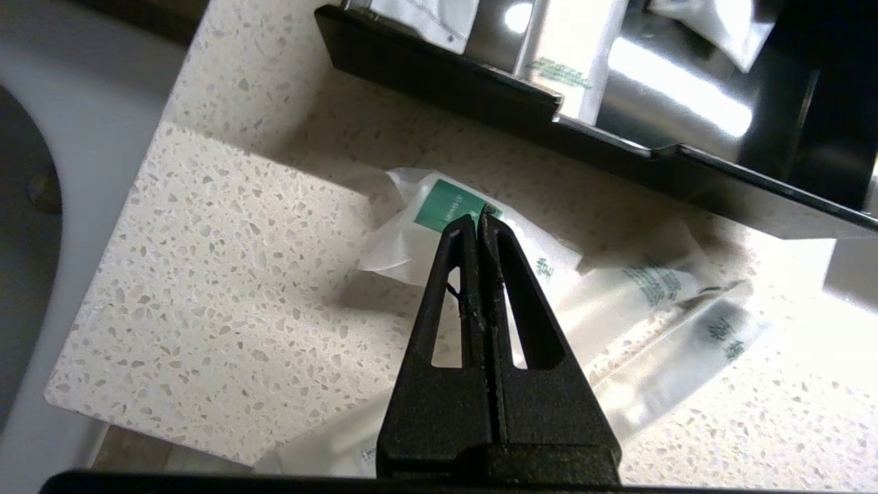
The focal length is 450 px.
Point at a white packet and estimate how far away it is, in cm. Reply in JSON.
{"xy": [654, 381], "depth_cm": 19.5}
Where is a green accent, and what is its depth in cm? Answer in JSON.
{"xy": [449, 203], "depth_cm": 15.7}
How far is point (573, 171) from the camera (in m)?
0.203
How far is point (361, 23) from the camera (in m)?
0.144
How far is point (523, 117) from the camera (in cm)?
17.3
